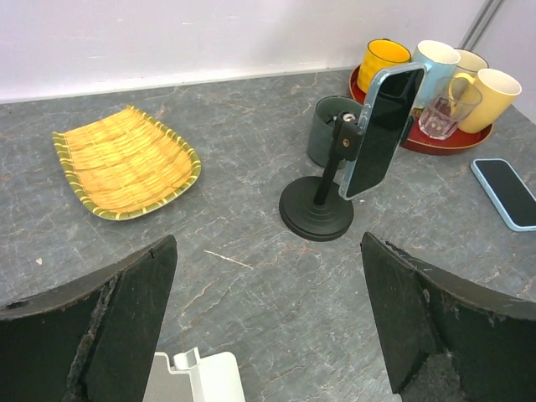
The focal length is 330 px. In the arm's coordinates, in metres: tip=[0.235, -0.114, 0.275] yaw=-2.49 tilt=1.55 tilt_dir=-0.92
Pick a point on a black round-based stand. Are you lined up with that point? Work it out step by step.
Black round-based stand: at (315, 222)
Going straight down, the gripper lands at: (243, 370)
Gap right in the picture ≈ 0.091 m
Gap up in the picture ≈ 0.188 m
Picture right, in the arm's axes = (cos(yaw), sin(yaw)) = (cos(-2.49), sin(-2.49)) = (-0.795, -0.606)
Picture up, in the arm's axes = (-sin(yaw), cos(yaw)) = (0.606, -0.795)
Move = gap right · picture right + gap up · picture up = 0.091 · (-0.795, -0.606) + 0.188 · (0.606, -0.795) = (0.042, -0.205) m
New position = tip + move = (0.235, -0.114) + (0.042, -0.205) = (0.277, -0.319) m
Length of the move = √(0.042² + (-0.205)²) = 0.209 m
Lined up (within 0.02 m)? 0.209 ≥ 0.02, so no
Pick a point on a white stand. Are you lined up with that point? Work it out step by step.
White stand: at (209, 378)
Going straight down, the gripper lands at: (243, 370)
Gap right in the picture ≈ -0.035 m
Gap up in the picture ≈ -0.010 m
Picture right, in the arm's axes = (cos(yaw), sin(yaw)) = (cos(-2.49), sin(-2.49)) = (-0.795, -0.606)
Picture up, in the arm's axes = (-sin(yaw), cos(yaw)) = (0.606, -0.795)
Move = gap right · picture right + gap up · picture up = -0.035 · (-0.795, -0.606) + (-0.010) · (0.606, -0.795) = (0.022, 0.029) m
New position = tip + move = (0.235, -0.114) + (0.022, 0.029) = (0.257, -0.085) m
Length of the move = √(0.022² + 0.029²) = 0.036 m
Lined up (within 0.02 m)? 0.036 ≥ 0.02, so no
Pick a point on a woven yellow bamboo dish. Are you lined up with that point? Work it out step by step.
Woven yellow bamboo dish: at (127, 165)
Going straight down, the gripper lands at: (243, 370)
Gap right in the picture ≈ -0.190 m
Gap up in the picture ≈ 0.275 m
Picture right, in the arm's axes = (cos(yaw), sin(yaw)) = (cos(-2.49), sin(-2.49)) = (-0.795, -0.606)
Picture up, in the arm's axes = (-sin(yaw), cos(yaw)) = (0.606, -0.795)
Move = gap right · picture right + gap up · picture up = -0.190 · (-0.795, -0.606) + 0.275 · (0.606, -0.795) = (0.318, -0.103) m
New position = tip + move = (0.235, -0.114) + (0.318, -0.103) = (0.553, -0.217) m
Length of the move = √(0.318² + (-0.103)²) = 0.334 m
Lined up (within 0.02 m)? 0.334 ≥ 0.02, so no
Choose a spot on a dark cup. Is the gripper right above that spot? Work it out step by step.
Dark cup: at (330, 106)
Going straight down, the gripper lands at: (243, 370)
Gap right in the picture ≈ 0.117 m
Gap up in the picture ≈ 0.373 m
Picture right, in the arm's axes = (cos(yaw), sin(yaw)) = (cos(-2.49), sin(-2.49)) = (-0.795, -0.606)
Picture up, in the arm's axes = (-sin(yaw), cos(yaw)) = (0.606, -0.795)
Move = gap right · picture right + gap up · picture up = 0.117 · (-0.795, -0.606) + 0.373 · (0.606, -0.795) = (0.133, -0.367) m
New position = tip + move = (0.235, -0.114) + (0.133, -0.367) = (0.368, -0.481) m
Length of the move = √(0.133² + (-0.367)²) = 0.390 m
Lined up (within 0.02 m)? 0.390 ≥ 0.02, so no
